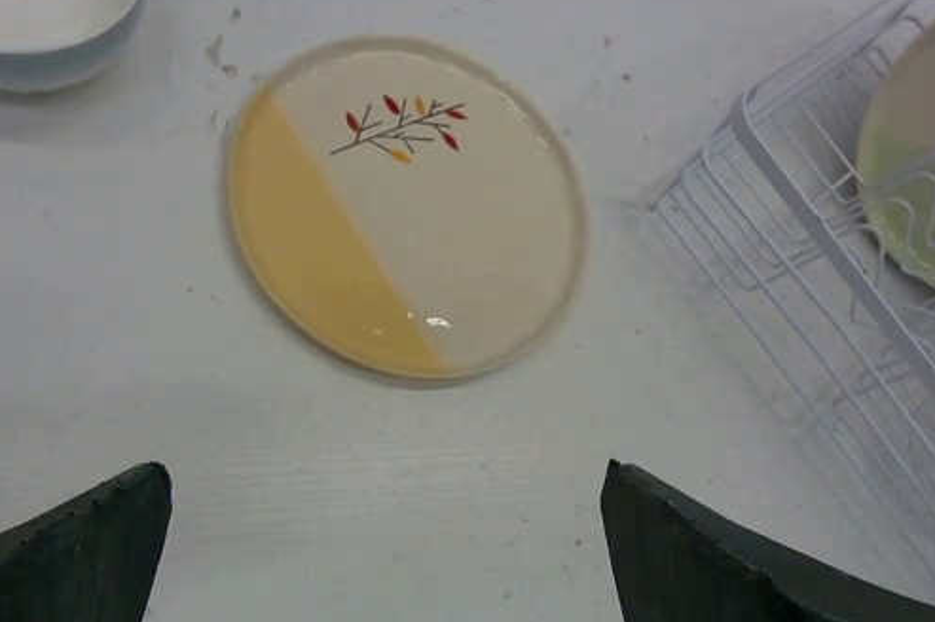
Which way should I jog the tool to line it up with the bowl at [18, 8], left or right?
left
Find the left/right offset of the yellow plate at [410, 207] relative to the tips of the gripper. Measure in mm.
right: 5 mm
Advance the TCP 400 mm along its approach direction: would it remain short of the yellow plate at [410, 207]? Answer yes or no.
no
